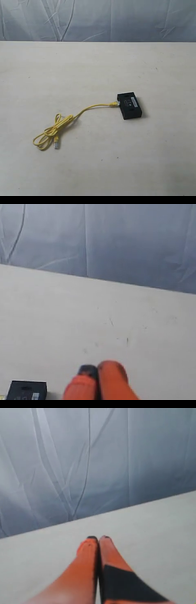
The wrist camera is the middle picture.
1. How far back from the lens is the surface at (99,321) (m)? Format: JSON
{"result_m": 0.644}
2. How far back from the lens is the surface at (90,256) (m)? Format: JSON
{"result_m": 0.888}
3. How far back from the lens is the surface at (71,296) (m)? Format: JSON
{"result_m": 0.711}
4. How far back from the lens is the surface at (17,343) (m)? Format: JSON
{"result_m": 0.589}
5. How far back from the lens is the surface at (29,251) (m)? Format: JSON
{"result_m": 0.937}
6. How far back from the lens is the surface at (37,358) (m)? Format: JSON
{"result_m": 0.561}
